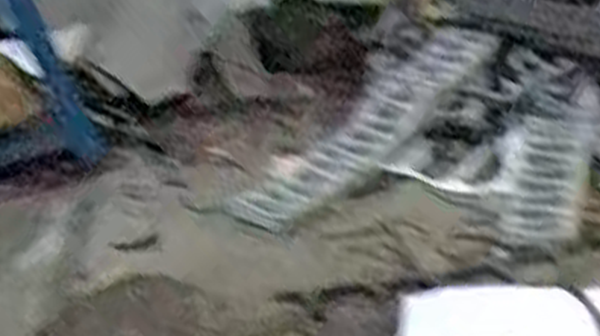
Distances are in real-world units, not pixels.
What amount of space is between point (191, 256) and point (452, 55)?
1.955ft

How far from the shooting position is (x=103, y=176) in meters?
1.78

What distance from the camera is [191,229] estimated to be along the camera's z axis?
149.5cm

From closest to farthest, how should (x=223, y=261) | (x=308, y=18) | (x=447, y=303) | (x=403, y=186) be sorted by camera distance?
(x=447, y=303) < (x=223, y=261) < (x=403, y=186) < (x=308, y=18)

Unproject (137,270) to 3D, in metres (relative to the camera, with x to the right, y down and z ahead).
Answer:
(-0.219, 0.138, 1.474)

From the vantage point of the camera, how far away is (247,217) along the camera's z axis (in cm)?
151.1

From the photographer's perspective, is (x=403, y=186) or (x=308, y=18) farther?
(x=308, y=18)

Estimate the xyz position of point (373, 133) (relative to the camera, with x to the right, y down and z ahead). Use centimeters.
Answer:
(11.7, -5.4, 172.6)

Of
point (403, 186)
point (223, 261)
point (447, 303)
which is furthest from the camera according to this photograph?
point (403, 186)

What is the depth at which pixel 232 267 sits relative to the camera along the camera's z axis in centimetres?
148.4

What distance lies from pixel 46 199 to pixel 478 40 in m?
0.75

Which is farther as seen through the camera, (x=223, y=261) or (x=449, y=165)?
(x=449, y=165)

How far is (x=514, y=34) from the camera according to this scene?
1.80 metres

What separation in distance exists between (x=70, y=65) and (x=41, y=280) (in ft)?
1.68

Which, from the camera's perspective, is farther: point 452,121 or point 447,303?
point 452,121

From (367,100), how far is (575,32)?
363mm

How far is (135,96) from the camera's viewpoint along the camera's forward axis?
203.3 centimetres

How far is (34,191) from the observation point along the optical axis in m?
1.75

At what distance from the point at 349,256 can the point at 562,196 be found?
0.31m

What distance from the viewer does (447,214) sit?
157.8 centimetres

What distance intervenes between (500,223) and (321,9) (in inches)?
32.30

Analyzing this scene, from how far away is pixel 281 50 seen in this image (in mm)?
2148

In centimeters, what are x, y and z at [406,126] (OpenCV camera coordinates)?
(17.0, -6.6, 172.7)
